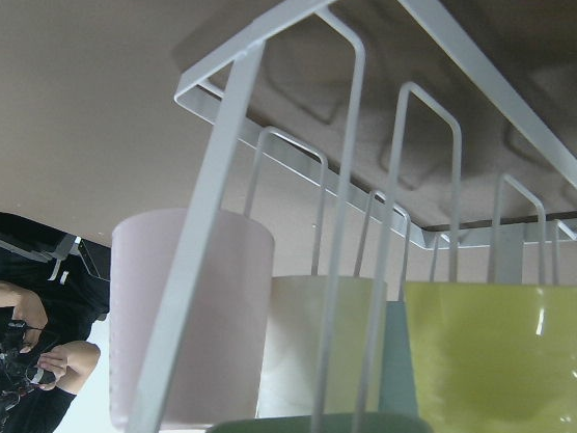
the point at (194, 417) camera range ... 17.3 cm
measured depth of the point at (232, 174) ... 35.6 cm
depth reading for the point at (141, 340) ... 18.2 cm
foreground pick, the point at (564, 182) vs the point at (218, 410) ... the point at (218, 410)
